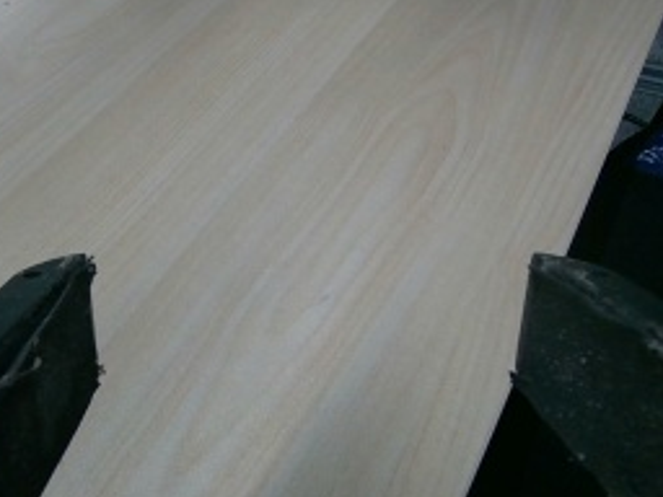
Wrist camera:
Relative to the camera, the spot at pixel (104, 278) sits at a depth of 7.2 inches.
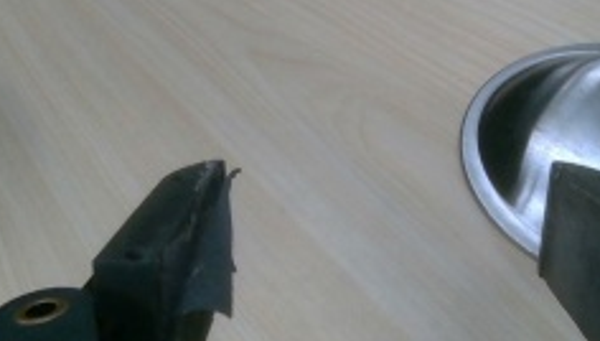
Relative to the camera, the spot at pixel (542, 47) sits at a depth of 11.6 inches.
